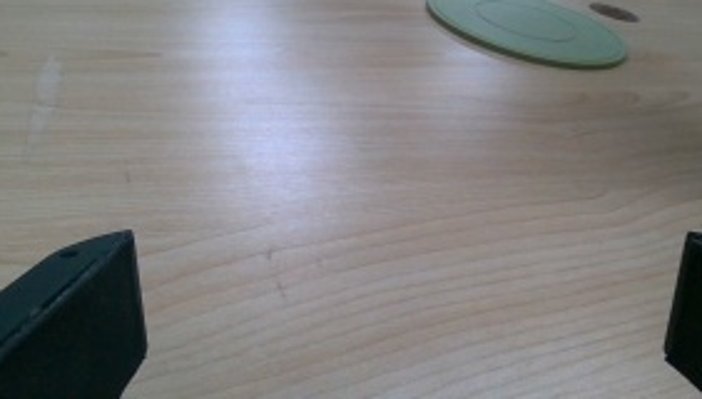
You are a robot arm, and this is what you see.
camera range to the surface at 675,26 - 51.4 cm
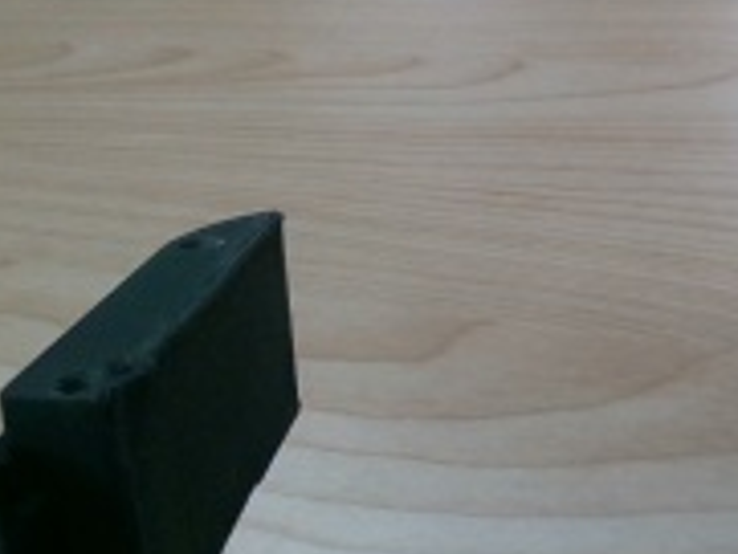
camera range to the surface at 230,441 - 8.7 cm
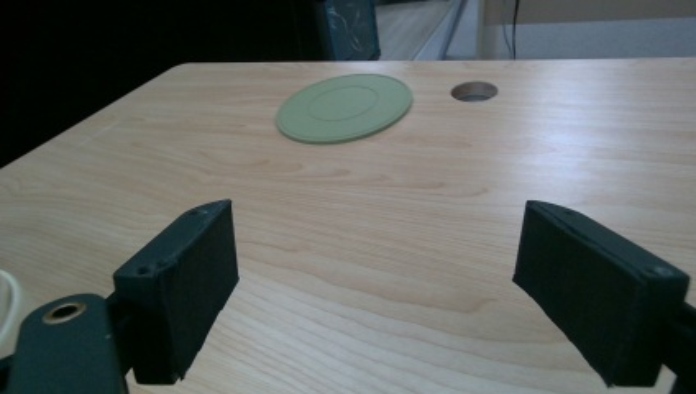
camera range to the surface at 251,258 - 26.6 cm
